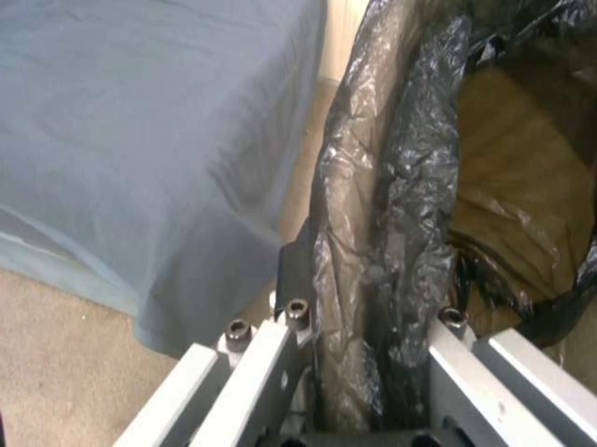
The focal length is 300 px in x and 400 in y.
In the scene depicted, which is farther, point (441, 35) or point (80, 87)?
point (80, 87)

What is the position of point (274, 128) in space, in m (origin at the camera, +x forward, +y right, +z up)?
(0.477, -0.036, 0.116)

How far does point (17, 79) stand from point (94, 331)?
0.336 meters

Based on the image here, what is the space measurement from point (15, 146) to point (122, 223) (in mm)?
135

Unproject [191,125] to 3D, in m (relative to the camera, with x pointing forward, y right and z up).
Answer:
(0.360, -0.125, 0.091)

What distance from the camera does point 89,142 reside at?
1.090 ft

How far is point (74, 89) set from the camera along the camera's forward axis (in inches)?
15.35

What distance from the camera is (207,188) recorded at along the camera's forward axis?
1.052 feet

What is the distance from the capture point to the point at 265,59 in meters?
0.469

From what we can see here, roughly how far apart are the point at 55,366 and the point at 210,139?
1.453ft

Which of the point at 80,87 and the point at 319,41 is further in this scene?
the point at 319,41

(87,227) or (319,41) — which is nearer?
(87,227)

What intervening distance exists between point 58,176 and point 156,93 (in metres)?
0.136

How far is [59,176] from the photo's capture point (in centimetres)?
31.6

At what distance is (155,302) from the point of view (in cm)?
31.3

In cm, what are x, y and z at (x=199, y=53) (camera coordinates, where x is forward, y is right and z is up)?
(45.8, -14.7, 19.7)

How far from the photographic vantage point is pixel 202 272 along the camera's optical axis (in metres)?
0.335

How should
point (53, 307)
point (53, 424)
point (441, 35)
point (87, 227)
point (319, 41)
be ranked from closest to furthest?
1. point (441, 35)
2. point (87, 227)
3. point (53, 424)
4. point (53, 307)
5. point (319, 41)

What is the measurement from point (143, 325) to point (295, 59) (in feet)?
1.353

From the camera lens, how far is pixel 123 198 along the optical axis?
307 millimetres

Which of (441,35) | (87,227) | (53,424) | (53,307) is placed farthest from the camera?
(53,307)

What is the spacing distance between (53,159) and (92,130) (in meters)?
0.047

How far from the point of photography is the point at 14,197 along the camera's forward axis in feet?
1.108
